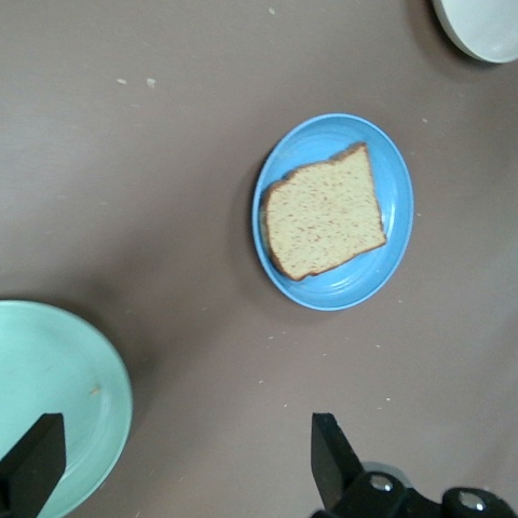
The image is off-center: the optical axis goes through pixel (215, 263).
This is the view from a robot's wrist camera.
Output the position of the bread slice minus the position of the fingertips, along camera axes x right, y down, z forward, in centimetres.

[11.7, -11.3, 25.5]

